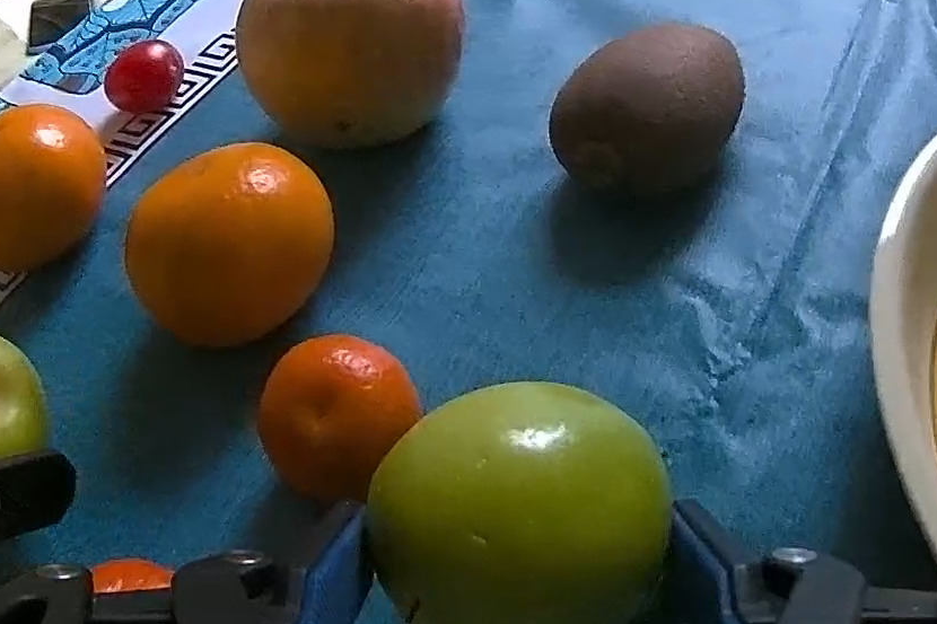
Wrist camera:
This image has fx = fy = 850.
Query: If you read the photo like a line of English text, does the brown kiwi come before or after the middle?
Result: after
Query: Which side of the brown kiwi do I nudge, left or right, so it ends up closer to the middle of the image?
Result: right
